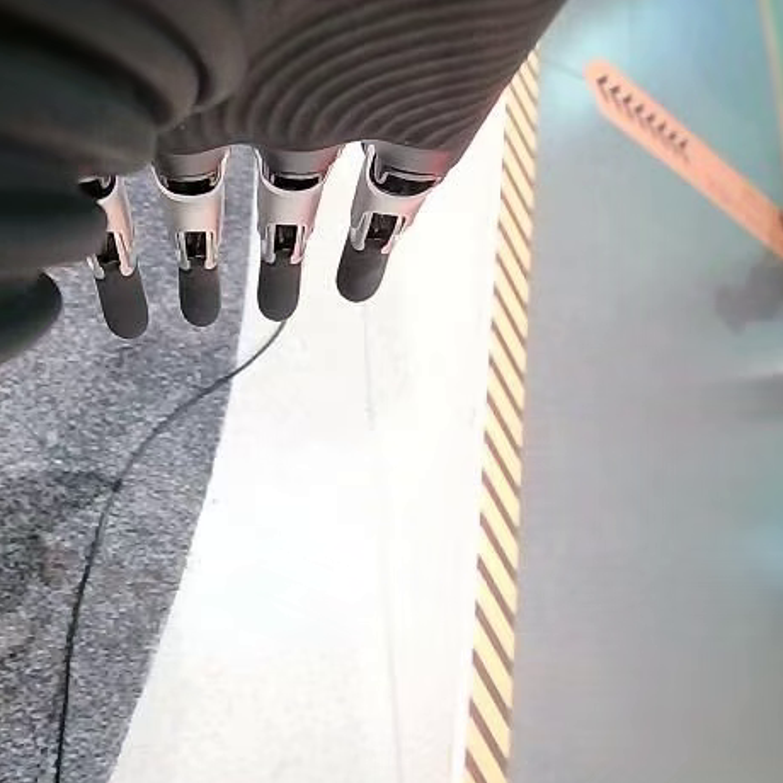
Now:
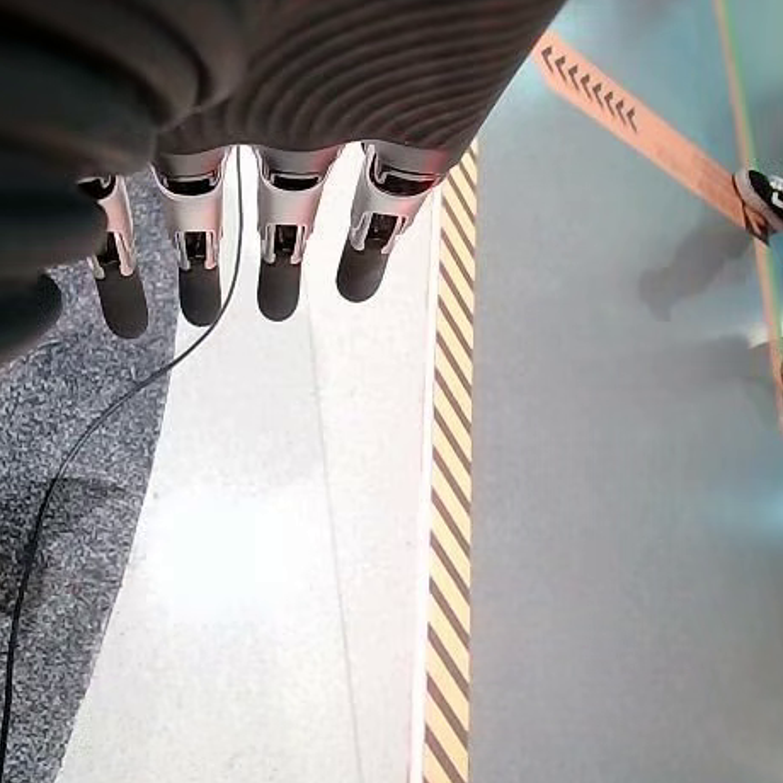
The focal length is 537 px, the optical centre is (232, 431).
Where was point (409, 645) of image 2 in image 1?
[454, 667]
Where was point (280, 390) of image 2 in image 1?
[335, 403]
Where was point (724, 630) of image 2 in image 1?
[764, 671]
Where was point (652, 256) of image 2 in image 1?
[703, 288]
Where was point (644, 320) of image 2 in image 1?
[694, 352]
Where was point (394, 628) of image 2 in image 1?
[438, 649]
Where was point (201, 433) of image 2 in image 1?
[260, 441]
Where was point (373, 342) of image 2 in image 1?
[427, 361]
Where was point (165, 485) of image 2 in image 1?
[224, 491]
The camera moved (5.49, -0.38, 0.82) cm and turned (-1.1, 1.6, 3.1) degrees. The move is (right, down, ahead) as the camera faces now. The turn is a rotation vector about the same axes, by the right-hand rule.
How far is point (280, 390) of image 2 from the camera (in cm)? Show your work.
In image 1: (335, 403)
Lens distortion: small
Without the rotation = (335, 403) rotated by (1.1, -1.6, -3.1) degrees = (318, 388)
Disparity in x = 318 - 280 = 38 px
Pixels from centre = 318 - 232 = 86 px
Depth = (focal length × move right - pixels from centre × move ahead) / disparity = (537 × 5.49 - 86 × 0.82) / 38 = (2948.13 - 70.52) / 38 = 2877.61 / 38 = 75.7 cm
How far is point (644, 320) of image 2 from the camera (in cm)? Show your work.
In image 1: (694, 352)
Lens distortion: small
Without the rotation = (694, 352) rotated by (1.1, -1.6, -3.1) degrees = (665, 319)
Disparity in x = 665 - 644 = 21 px
Pixels from centre = 665 - 232 = 433 px
Depth = (focal length × move right - pixels from centre × move ahead) / disparity = (537 × 5.49 - 433 × 0.82) / 21 = (2948.13 - 355.06) / 21 = 2593.07 / 21 = 123.5 cm
